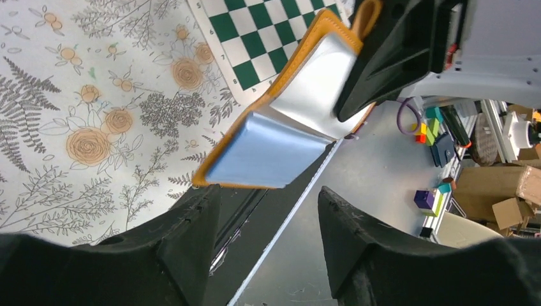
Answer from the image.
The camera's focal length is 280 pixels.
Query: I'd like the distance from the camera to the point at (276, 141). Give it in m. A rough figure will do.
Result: 0.21 metres
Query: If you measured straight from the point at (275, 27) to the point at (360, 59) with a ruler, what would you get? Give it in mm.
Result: 308 millimetres
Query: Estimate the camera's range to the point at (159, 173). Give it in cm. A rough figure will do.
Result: 33 centimetres
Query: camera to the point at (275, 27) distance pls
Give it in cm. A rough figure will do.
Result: 45 centimetres
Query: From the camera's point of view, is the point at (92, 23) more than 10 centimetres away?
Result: yes
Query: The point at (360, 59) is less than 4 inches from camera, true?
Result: no
